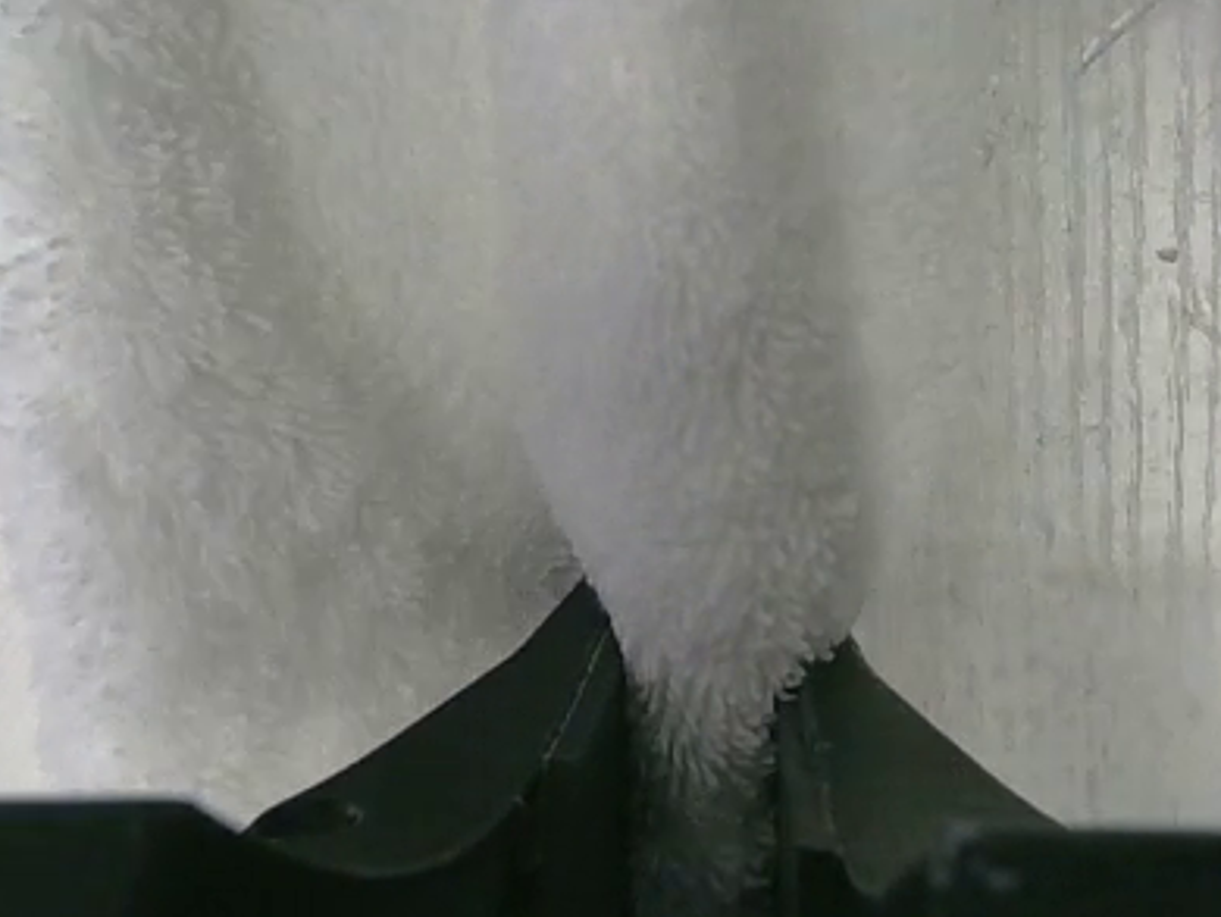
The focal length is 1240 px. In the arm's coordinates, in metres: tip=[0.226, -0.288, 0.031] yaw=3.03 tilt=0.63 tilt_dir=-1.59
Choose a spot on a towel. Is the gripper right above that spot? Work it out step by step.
Towel: pixel (396, 139)
Where the gripper would land: (713, 593)
Offset right in the image ≈ -0.042 m
Offset up in the image ≈ 0.053 m
Image right, in the arm's axes = (cos(yaw), sin(yaw)) = (cos(3.03), sin(3.03)) = (-0.994, 0.111)
Image up, in the arm's axes = (-sin(yaw), cos(yaw)) = (-0.111, -0.994)
Move = offset right × image right + offset up × image up = -0.042 × (-0.994, 0.111) + 0.053 × (-0.111, -0.994) = (0.036, -0.057) m
Goal = tip + move = (0.226, -0.288) + (0.036, -0.057) = (0.262, -0.345) m
Length of the move = √(0.036² + (-0.057)²) = 0.067 m
Lined up (within 0.02 m)? 0.067 ≥ 0.02, so no
